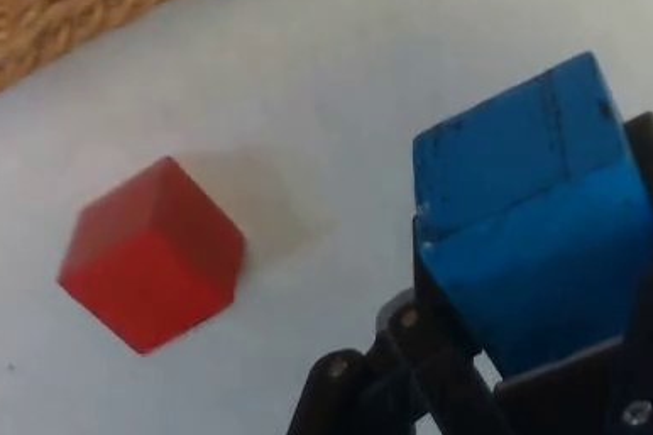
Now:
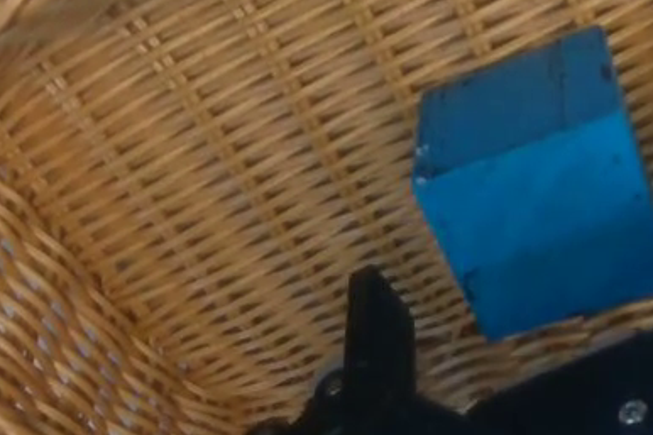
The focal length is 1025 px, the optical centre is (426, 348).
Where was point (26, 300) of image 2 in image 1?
out of view
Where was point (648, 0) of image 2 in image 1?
out of view
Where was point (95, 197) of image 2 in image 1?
out of view
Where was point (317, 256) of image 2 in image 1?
out of view
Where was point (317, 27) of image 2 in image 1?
out of view
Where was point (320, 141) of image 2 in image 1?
out of view
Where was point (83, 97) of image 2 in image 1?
out of view
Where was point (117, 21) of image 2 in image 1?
out of view
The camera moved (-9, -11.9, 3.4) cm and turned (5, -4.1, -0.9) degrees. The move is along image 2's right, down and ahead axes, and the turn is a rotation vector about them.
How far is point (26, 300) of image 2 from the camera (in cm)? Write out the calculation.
Same point in image 1: out of view, so can't triangulate
Estimated depth ≈ 29.4 cm
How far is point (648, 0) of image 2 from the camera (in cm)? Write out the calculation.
Same point in image 1: out of view, so can't triangulate
Estimated depth ≈ 25.6 cm
